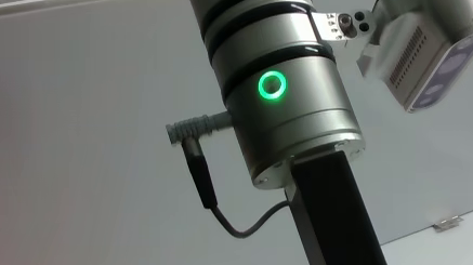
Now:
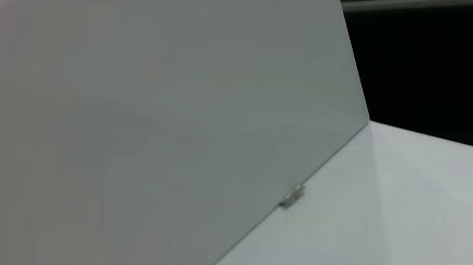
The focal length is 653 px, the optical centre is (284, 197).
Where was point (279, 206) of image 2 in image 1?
[432, 227]
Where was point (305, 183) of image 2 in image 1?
[463, 216]
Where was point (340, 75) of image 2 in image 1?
out of view
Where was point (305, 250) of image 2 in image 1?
out of view
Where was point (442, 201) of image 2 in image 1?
out of view
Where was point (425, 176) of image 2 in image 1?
out of view
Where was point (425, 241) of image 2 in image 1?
out of view
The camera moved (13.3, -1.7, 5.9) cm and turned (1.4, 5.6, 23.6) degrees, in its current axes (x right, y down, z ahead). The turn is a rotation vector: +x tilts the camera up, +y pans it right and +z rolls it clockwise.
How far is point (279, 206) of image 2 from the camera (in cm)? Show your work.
In image 1: (432, 227)
Lens distortion: small
With the camera's turn undone = (432, 227) rotated by (-1.4, -5.6, -23.6) degrees = (371, 194)
Disparity in x = 371 - 279 = 92 px
Pixels from centre = 371 - 284 = 87 px
Depth = (focal length * move right - pixels from centre * move ahead) / disparity = (653 * 13.3 - 87 * 5.9) / 92 = (8684.9 - 513.3) / 92 = 8171.6 / 92 = 88.8 cm
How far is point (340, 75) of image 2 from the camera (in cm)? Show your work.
In image 1: out of view, so can't triangulate
Depth by eye ~ 92.1 cm
